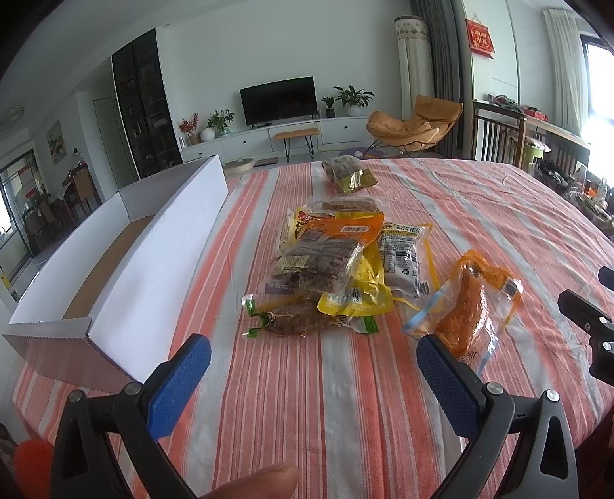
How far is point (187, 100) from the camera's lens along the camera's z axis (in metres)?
2.341

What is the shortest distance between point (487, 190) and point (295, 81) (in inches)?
102.22

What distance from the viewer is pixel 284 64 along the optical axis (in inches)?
84.92

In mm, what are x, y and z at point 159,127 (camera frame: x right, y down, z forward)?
(-1899, -1584, 2406)

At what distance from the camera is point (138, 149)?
2.536 metres

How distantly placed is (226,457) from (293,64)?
3.032m

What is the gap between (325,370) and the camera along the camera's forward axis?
7.57 inches

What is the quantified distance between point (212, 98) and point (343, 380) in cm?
315.3

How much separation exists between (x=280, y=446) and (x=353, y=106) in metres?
2.877

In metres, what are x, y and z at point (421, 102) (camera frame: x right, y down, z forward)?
(1.105, -1.457, 1.864)

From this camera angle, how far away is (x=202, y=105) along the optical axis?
240.2 centimetres

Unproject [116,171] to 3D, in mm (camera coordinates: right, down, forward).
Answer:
(-2972, -1262, 2780)

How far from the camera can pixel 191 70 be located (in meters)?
2.105

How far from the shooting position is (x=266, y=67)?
2.176m

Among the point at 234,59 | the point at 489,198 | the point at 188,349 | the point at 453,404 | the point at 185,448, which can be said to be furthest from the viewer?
the point at 234,59

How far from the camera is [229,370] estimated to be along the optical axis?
0.666ft

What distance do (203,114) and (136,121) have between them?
100.4 cm

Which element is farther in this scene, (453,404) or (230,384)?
(230,384)

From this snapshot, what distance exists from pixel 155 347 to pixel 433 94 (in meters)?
2.883

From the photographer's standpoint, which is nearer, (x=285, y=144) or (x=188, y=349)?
(x=188, y=349)

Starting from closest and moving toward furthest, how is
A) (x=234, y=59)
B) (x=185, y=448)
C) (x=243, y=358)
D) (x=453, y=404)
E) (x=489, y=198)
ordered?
(x=453, y=404) < (x=185, y=448) < (x=243, y=358) < (x=489, y=198) < (x=234, y=59)

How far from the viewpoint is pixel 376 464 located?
0.117 metres

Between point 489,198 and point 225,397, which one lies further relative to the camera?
point 489,198
